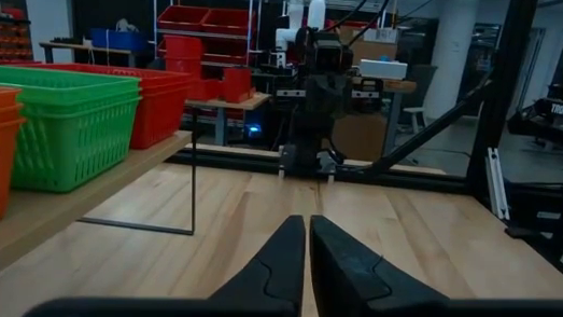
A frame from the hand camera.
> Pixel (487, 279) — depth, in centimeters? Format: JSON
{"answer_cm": 46.1}
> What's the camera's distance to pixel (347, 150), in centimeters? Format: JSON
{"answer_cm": 270.8}
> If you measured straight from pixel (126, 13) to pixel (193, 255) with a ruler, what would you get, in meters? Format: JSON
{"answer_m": 5.441}
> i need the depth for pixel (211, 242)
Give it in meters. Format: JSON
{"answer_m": 0.491}
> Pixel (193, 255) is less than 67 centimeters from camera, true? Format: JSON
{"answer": true}
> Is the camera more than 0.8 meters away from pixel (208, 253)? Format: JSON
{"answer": false}
